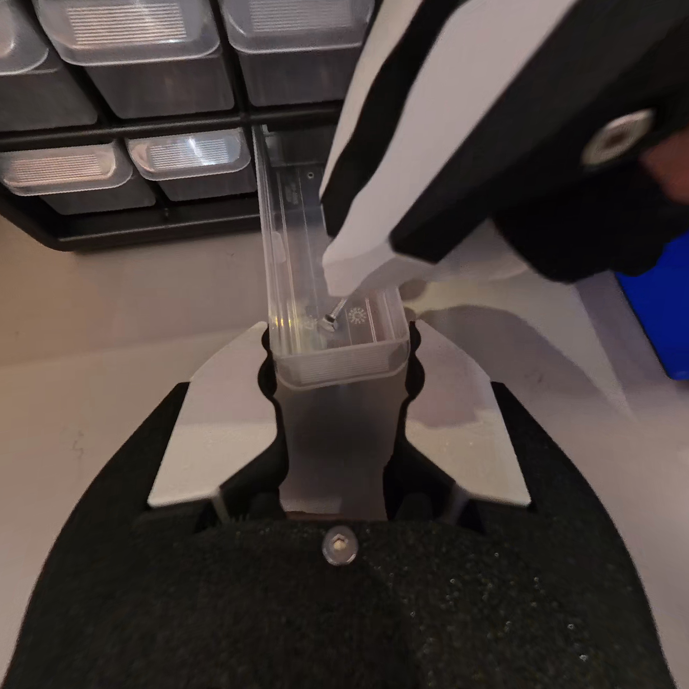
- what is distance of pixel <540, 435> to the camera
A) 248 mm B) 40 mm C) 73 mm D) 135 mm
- C
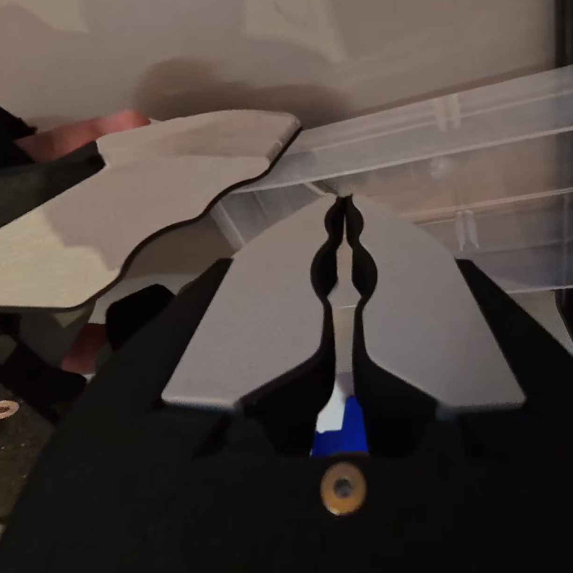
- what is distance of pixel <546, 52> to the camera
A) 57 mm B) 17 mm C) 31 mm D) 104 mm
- D
